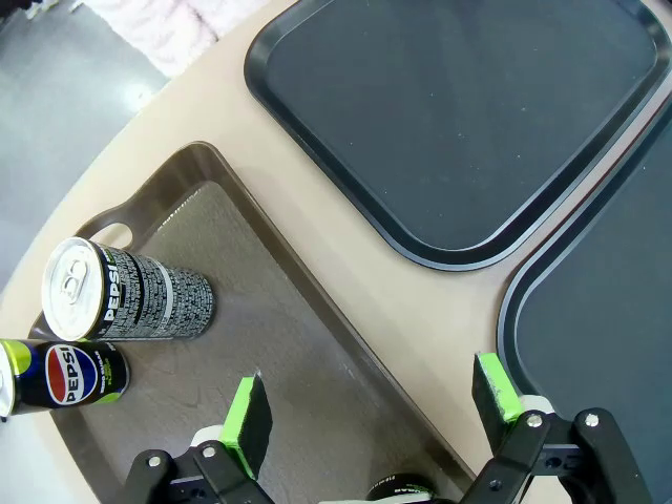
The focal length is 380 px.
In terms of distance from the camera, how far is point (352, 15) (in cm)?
27.5

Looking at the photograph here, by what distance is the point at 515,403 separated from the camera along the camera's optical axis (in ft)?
0.322

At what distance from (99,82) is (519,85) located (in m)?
1.644

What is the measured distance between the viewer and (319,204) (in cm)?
26.0

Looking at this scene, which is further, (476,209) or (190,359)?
(190,359)

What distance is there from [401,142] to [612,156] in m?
0.159

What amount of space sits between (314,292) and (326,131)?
0.115 meters

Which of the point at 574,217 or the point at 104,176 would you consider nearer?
the point at 574,217

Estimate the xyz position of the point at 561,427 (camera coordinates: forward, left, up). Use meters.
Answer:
(0.087, -0.064, -0.048)

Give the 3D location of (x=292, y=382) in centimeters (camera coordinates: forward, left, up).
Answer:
(24.4, 2.9, -8.4)

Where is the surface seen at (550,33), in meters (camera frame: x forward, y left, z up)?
(0.236, -0.175, 0.182)

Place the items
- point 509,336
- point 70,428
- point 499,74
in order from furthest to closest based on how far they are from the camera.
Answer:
point 70,428
point 499,74
point 509,336

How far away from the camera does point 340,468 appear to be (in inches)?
9.06

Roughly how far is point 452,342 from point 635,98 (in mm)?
245

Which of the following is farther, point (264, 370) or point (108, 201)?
point (108, 201)

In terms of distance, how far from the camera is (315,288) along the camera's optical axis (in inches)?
9.54

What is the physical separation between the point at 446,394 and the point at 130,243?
0.268 metres

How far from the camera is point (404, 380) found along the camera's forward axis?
0.766 ft

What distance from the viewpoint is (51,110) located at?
1.320 metres

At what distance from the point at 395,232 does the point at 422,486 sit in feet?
0.548

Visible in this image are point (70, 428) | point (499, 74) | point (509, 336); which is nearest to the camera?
point (509, 336)

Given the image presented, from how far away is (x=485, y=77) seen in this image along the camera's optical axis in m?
0.244

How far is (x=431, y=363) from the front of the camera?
9.10 inches
